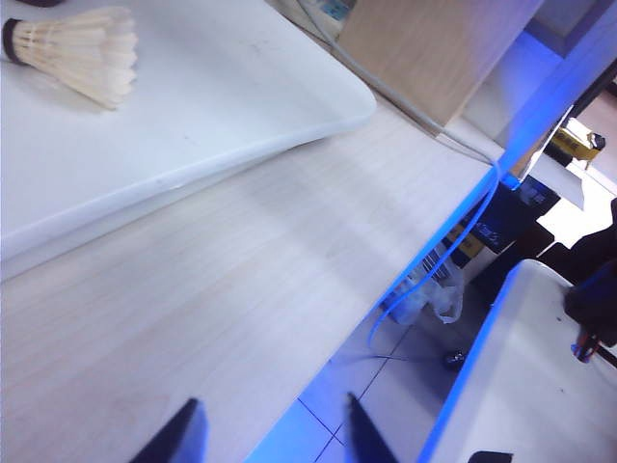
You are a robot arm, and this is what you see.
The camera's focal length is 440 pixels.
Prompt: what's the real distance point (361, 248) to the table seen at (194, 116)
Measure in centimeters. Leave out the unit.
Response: 18.4

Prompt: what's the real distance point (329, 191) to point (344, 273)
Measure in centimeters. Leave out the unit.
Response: 10.1

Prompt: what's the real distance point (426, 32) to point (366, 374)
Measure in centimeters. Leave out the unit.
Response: 93.9

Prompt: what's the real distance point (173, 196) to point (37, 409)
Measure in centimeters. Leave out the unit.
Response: 16.0

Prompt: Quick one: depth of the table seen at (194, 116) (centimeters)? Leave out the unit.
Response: 32.8

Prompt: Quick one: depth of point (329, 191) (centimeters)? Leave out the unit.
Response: 43.9

